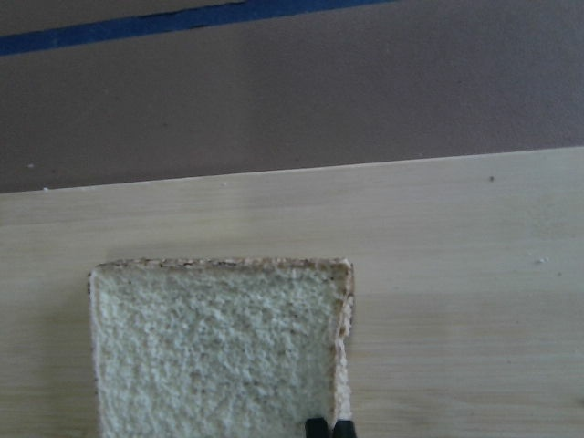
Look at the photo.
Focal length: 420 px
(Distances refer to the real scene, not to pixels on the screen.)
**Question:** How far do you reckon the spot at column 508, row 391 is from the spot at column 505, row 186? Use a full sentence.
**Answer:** Measured in 3D, the distance from the spot at column 508, row 391 to the spot at column 505, row 186 is 8cm.

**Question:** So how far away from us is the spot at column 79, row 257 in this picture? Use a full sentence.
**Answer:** The camera sees the spot at column 79, row 257 at a depth of 19cm.

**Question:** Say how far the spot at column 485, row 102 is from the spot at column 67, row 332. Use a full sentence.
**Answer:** The distance from the spot at column 485, row 102 to the spot at column 67, row 332 is 21cm.

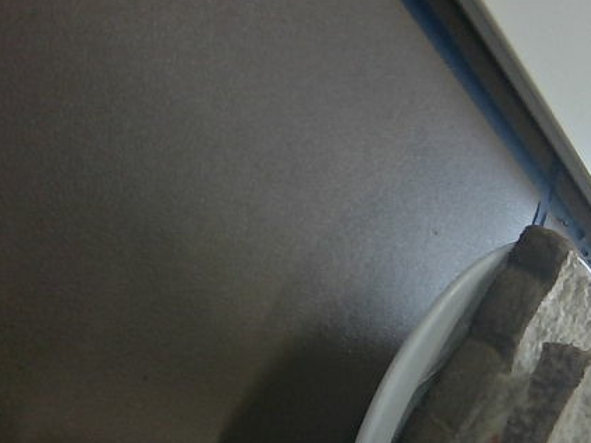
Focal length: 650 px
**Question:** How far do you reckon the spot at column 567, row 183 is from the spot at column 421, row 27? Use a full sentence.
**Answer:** Measured in 3D, the distance from the spot at column 567, row 183 to the spot at column 421, row 27 is 13cm.

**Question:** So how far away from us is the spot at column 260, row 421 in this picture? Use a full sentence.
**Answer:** The camera sees the spot at column 260, row 421 at a depth of 17cm.

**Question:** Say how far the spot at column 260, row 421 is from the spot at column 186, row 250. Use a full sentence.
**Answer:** The distance from the spot at column 260, row 421 to the spot at column 186, row 250 is 5cm.

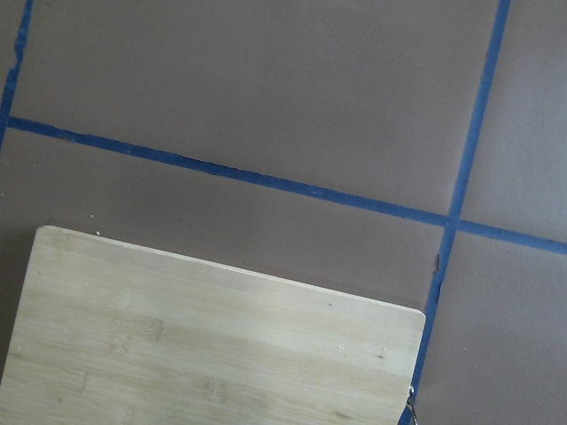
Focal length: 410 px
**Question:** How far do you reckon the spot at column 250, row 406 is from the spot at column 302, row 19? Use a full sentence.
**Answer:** Measured in 3D, the distance from the spot at column 250, row 406 to the spot at column 302, row 19 is 33cm.

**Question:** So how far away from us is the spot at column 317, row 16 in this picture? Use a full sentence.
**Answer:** The camera sees the spot at column 317, row 16 at a depth of 35cm.

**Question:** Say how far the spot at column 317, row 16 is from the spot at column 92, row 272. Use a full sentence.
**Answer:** The distance from the spot at column 317, row 16 to the spot at column 92, row 272 is 29cm.

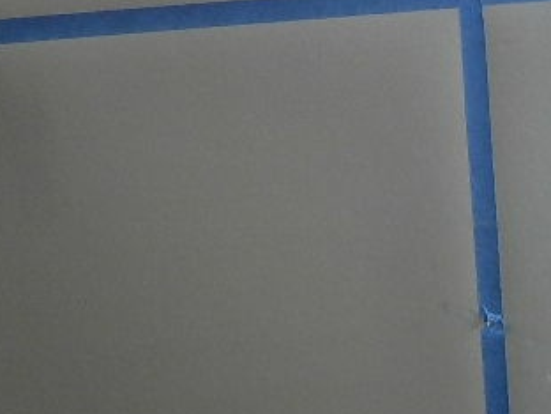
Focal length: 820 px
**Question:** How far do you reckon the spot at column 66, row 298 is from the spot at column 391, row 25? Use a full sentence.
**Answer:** Measured in 3D, the distance from the spot at column 66, row 298 to the spot at column 391, row 25 is 17cm.

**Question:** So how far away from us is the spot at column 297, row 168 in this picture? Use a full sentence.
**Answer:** The camera sees the spot at column 297, row 168 at a depth of 34cm.

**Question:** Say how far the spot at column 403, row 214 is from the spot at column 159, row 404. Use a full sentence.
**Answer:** The distance from the spot at column 403, row 214 to the spot at column 159, row 404 is 13cm.

